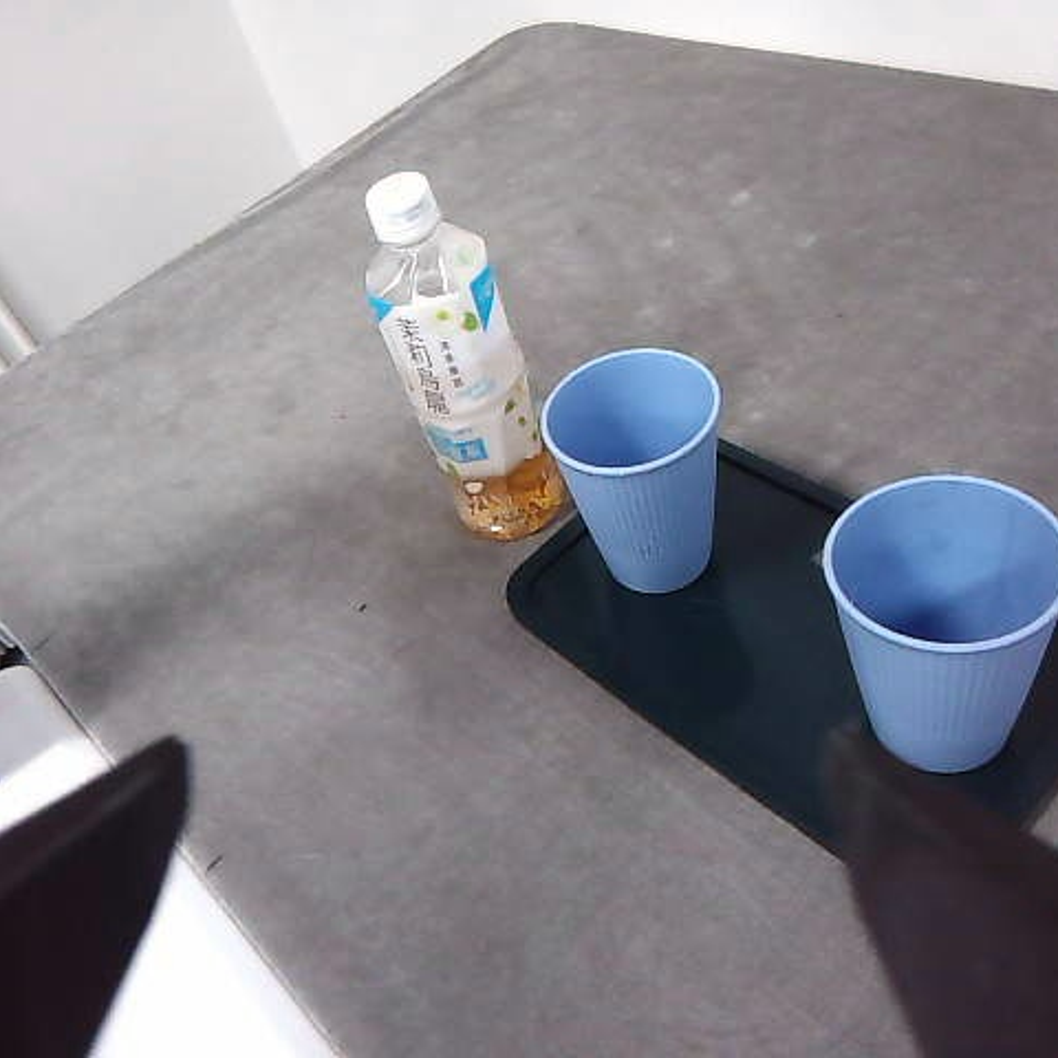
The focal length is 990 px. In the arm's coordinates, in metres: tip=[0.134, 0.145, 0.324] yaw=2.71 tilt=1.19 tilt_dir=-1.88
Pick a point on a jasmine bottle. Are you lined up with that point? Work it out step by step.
Jasmine bottle: pixel (457, 373)
Going straight down, the gripper lands: below the picture
Gap right in the picture ≈ -0.074 m
Gap up in the picture ≈ 0.329 m
Picture right, in the arm's axes = (cos(yaw), sin(yaw)) = (cos(2.71), sin(2.71)) = (-0.908, 0.418)
Picture up, in the arm's axes = (-sin(yaw), cos(yaw)) = (-0.418, -0.908)
Move = gap right × picture right + gap up × picture up = -0.074 × (-0.908, 0.418) + 0.329 × (-0.418, -0.908) = (-0.070, -0.330) m
New position = tip + move = (0.134, 0.145) + (-0.070, -0.330) = (0.064, -0.185) m
Length of the move = √((-0.070)² + (-0.330)²) = 0.337 m
Lined up (within 0.02 m)? 0.337 ≥ 0.02, so no
